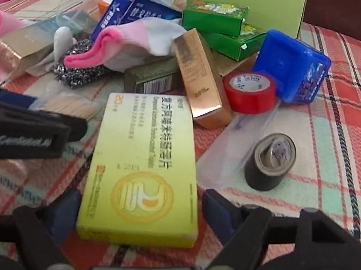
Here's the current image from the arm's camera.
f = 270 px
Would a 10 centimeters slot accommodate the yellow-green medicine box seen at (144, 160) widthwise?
yes
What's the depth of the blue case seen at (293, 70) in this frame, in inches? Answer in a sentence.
The blue case seen at (293, 70) is at a depth of 8.3 inches.
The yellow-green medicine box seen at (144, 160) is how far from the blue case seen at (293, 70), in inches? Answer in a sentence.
The blue case seen at (293, 70) and the yellow-green medicine box seen at (144, 160) sit about 6.3 inches from each other.
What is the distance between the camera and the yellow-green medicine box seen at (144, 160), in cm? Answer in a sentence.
The depth of the yellow-green medicine box seen at (144, 160) is 15.6 centimeters.
